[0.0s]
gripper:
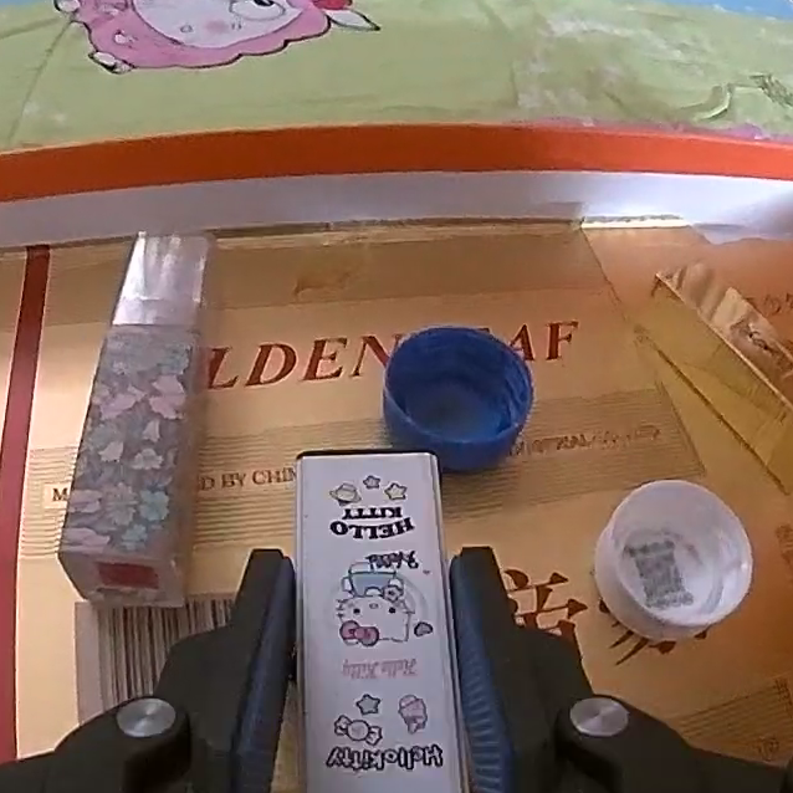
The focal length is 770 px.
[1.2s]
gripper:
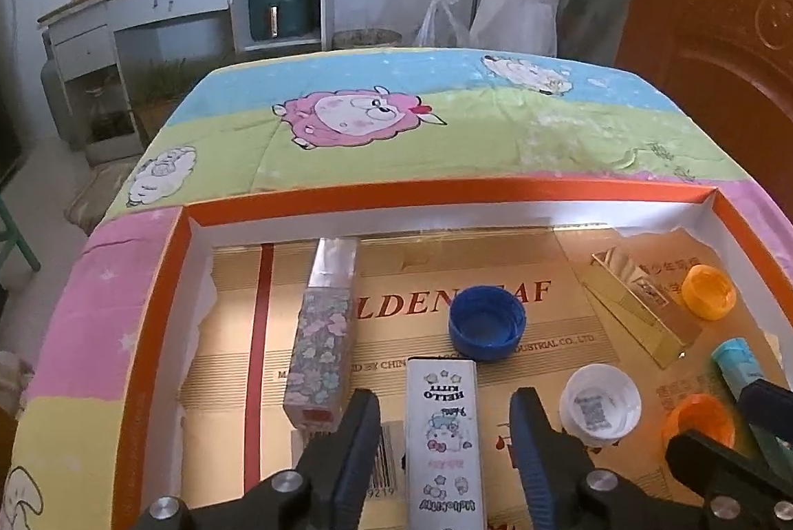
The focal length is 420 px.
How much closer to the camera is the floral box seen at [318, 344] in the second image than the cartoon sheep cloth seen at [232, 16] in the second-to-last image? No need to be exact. 6 in
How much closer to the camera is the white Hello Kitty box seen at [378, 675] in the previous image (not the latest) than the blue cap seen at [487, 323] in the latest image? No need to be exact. 2 in
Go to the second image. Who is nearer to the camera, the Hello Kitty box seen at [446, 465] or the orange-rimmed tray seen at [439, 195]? the Hello Kitty box
